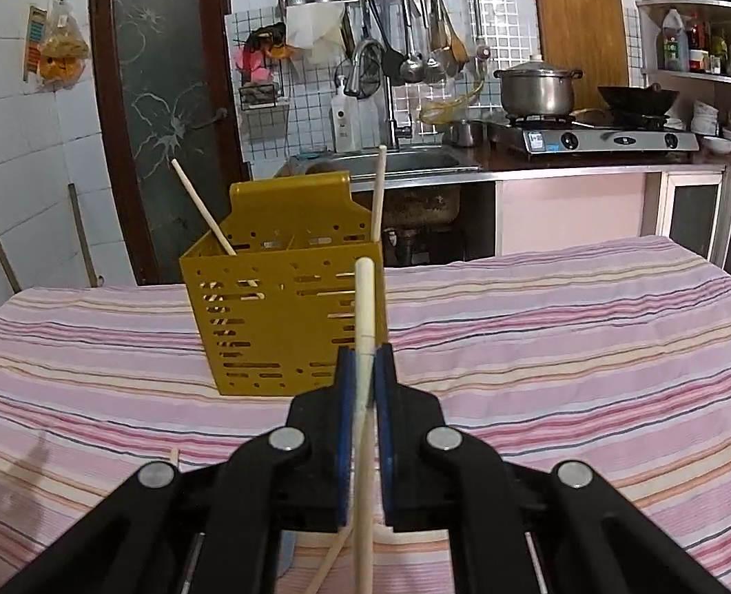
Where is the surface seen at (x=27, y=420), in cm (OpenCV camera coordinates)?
(-31.8, 13.0, 29.8)

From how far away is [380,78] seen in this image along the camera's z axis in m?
1.319

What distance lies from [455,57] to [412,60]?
18.0 cm

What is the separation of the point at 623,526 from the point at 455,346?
0.331m

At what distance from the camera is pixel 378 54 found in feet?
4.113

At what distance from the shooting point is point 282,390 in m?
0.345

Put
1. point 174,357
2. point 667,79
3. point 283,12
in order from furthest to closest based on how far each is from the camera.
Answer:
point 667,79 → point 283,12 → point 174,357

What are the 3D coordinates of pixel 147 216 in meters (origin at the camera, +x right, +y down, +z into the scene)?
(-0.957, -0.332, 1.661)

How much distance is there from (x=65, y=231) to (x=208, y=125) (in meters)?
0.815

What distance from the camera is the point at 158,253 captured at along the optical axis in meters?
1.748

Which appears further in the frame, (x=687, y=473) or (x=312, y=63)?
(x=312, y=63)

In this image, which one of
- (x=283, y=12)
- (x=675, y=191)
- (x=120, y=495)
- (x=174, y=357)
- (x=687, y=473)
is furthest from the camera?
(x=283, y=12)

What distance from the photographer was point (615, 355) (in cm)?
32.8

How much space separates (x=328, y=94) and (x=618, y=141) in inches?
40.25

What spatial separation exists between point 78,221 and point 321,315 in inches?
72.07

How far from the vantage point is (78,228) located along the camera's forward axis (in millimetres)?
1598

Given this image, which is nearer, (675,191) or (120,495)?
(120,495)

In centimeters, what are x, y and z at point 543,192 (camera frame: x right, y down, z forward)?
(49.9, -28.2, 109.0)

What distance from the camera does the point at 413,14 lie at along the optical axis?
1257 millimetres

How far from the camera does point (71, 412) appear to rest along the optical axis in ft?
1.036

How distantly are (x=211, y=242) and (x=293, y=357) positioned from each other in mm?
123

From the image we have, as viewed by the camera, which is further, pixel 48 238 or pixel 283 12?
pixel 48 238

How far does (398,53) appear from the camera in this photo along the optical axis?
4.109 feet
